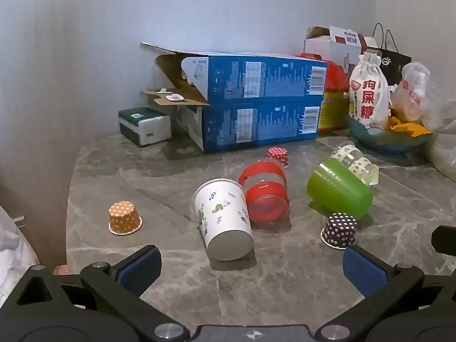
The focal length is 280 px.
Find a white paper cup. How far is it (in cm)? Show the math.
Position in the image: (218, 202)
Edges: (213, 179), (231, 260)
Apparent size = sqrt((231 - 213)^2 + (260 - 179)^2) = 83 px
Real size ≈ 9.7 cm
Depth = focal length * real size / apparent size = 280 * 9.7 / 83 = 32.7 cm
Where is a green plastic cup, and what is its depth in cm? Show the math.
Position in the image: (331, 187)
Edges: (314, 170), (364, 214)
Apparent size = sqrt((364 - 314)^2 + (214 - 170)^2) = 67 px
Real size ≈ 9.5 cm
Depth = focal length * real size / apparent size = 280 * 9.5 / 67 = 39.7 cm
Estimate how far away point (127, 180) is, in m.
0.470
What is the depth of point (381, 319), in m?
0.064
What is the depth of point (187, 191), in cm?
44.6
